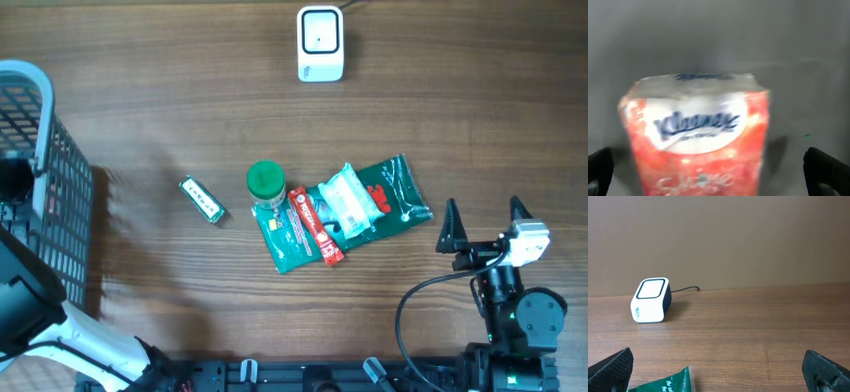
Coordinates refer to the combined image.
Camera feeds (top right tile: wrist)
### How far left or right should I steer the arm to line up with the tissue pack at pixel x=696, y=132? Give it in millimeters.
left by 3

### Where is the tissue pack at pixel x=696, y=132 vertically relative to where my hand is pointing, in the wrist camera image? Give it in millimeters.
up by 32

